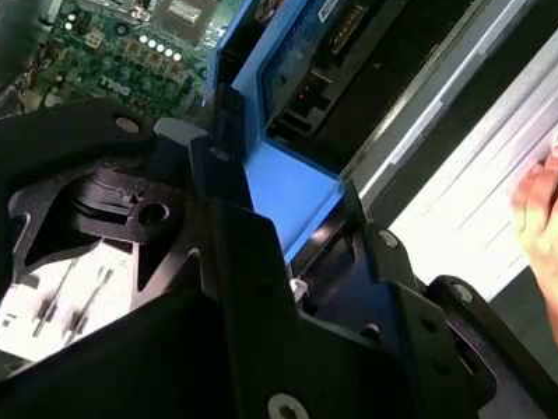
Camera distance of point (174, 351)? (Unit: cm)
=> 7.5 cm
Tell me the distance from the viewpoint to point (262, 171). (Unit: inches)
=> 5.5 in
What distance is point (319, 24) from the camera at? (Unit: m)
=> 0.136 m
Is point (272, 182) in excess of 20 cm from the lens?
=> no
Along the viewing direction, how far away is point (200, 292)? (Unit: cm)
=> 8.7 cm
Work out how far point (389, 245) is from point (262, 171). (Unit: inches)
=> 1.4 in
